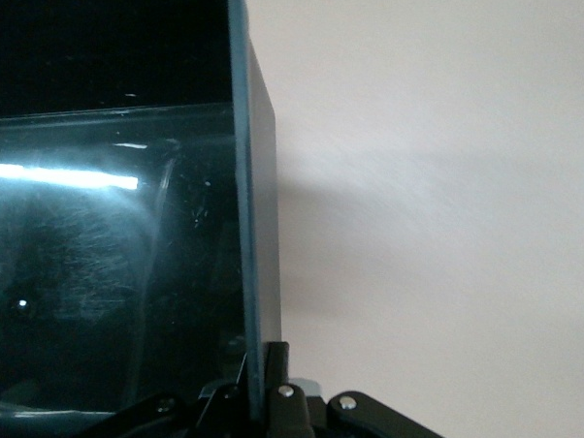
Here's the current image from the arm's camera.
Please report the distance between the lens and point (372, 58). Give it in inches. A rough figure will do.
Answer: around 11 in
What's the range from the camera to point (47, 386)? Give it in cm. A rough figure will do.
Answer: around 22 cm
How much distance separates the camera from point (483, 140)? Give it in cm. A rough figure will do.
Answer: around 29 cm
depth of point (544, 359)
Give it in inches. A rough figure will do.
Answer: around 12 in
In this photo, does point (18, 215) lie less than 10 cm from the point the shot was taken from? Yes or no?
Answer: no
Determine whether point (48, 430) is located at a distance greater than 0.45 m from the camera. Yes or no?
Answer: no
